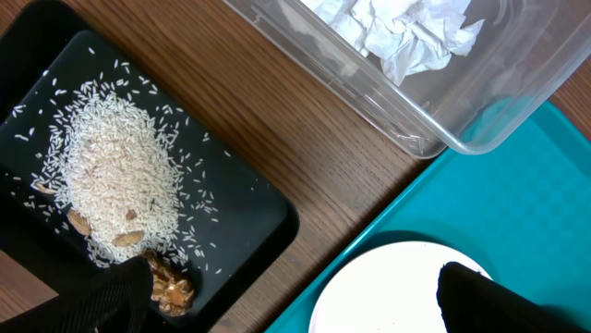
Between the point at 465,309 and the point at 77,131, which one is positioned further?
the point at 77,131

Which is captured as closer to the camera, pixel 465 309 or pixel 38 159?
pixel 465 309

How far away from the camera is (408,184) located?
287mm

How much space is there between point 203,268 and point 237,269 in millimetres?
33

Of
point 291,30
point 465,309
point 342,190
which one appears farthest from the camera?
point 342,190

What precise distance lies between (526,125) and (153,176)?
13.94 inches

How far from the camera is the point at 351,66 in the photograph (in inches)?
9.97

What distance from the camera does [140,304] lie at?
0.291 feet

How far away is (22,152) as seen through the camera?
270 mm

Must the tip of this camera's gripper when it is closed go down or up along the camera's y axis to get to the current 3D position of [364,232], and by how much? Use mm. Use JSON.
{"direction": "down", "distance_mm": 27}

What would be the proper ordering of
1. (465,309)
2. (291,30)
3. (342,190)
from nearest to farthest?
(465,309) < (291,30) < (342,190)

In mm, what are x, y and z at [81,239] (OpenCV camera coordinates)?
(-203, 67, 280)

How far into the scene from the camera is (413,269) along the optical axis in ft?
0.949

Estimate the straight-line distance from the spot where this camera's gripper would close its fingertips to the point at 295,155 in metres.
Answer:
0.192

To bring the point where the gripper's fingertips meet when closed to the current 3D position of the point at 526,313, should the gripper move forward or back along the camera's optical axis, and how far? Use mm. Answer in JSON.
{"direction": "back", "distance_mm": 33}

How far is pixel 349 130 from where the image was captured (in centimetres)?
28.0

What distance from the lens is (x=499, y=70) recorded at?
10.24 inches

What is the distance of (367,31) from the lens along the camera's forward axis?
23.6 centimetres

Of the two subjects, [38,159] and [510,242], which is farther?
[510,242]

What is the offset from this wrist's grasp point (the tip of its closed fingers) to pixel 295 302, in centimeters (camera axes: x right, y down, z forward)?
(-0.1, 9.5, 19.0)

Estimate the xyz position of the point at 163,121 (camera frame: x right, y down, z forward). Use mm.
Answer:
(-120, -42, 271)

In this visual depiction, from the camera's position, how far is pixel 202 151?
0.276 m

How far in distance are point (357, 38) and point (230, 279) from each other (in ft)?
0.810

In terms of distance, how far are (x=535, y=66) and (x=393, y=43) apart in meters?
0.117

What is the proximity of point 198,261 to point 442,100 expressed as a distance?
27.3 cm

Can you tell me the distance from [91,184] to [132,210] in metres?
0.043

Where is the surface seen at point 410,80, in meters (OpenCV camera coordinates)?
(0.102, -0.078, 0.268)
